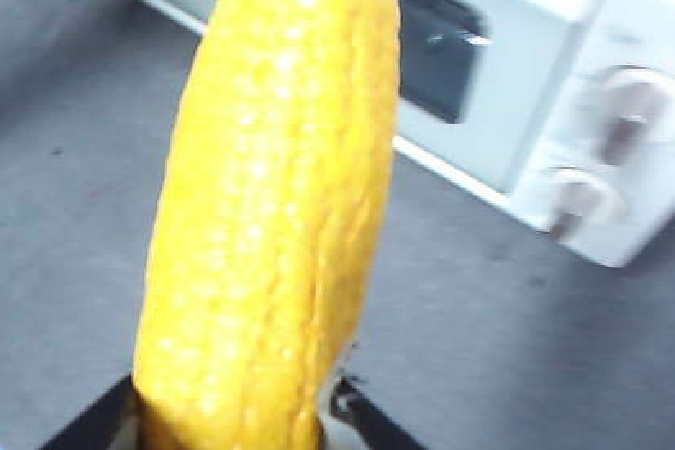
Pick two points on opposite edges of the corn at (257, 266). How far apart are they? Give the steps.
True size ≈ 3.4 cm
Edge pixels: (152, 247), (364, 286)
Size in the image = √((364 − 152)² + (286 − 247)²) = 216 px
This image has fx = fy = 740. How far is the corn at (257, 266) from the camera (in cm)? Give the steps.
Distance from the camera = focal length × true size / size in the image = 740 × 3.4 / 216 = 11.6 cm
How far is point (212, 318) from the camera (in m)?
0.109
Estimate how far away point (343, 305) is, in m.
0.114
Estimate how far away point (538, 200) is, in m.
0.360
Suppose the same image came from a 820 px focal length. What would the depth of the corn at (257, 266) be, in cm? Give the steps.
Distance from the camera = focal length × true size / size in the image = 820 × 3.4 / 216 = 12.9 cm
